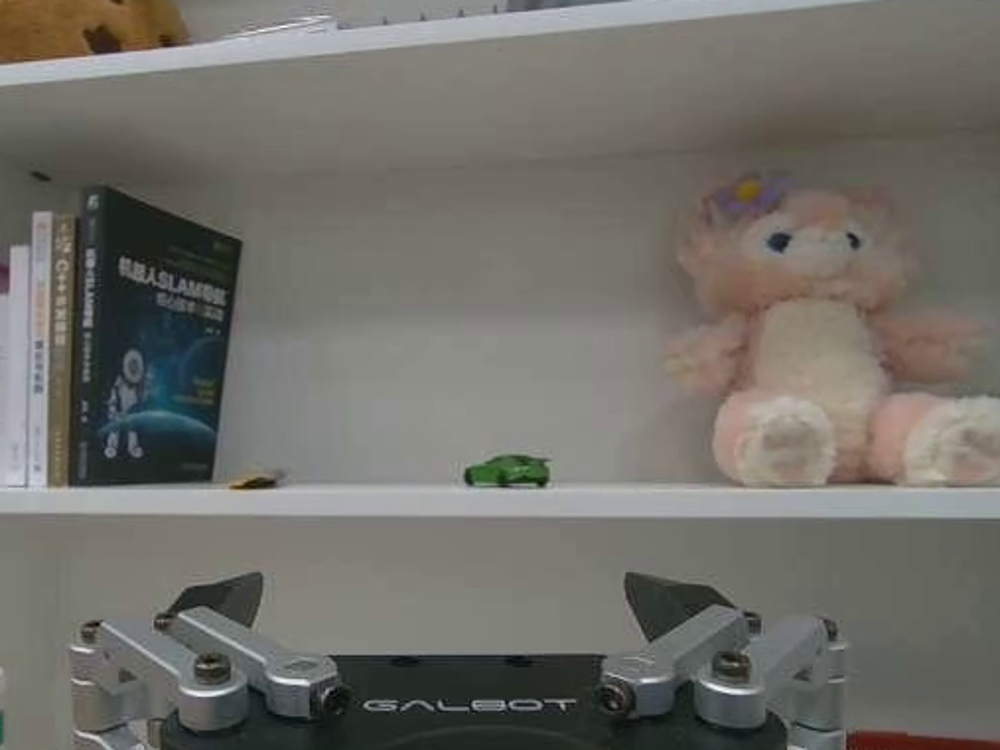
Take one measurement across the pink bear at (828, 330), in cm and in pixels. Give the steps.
Physical size: about 21.4 cm
Endpoints: (691, 332), (978, 329)
Apparent size = sqrt((978 - 691)^2 + (332 - 329)^2) = 287 px
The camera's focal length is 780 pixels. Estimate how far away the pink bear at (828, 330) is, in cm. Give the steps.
Distance from the camera = focal length * physical size / apparent size = 780 * 21.4 / 287 = 58.2 cm
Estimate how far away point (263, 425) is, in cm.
81.8
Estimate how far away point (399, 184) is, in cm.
80.3
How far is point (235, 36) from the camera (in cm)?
84.7
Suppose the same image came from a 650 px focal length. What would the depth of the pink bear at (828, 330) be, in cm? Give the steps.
Distance from the camera = focal length * physical size / apparent size = 650 * 21.4 / 287 = 48.5 cm
